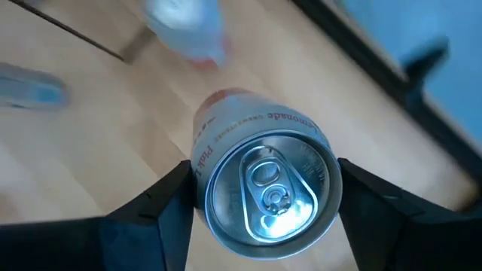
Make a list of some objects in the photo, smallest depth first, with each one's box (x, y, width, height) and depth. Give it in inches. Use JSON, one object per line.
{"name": "clear plastic bottle", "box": [145, 0, 83, 67], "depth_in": 8.4}
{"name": "clear plastic bottle", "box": [0, 62, 68, 47], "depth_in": 11.0}
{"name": "black metal frame", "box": [291, 0, 191, 185], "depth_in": 11.8}
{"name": "black metal frame", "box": [9, 0, 146, 64], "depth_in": 13.6}

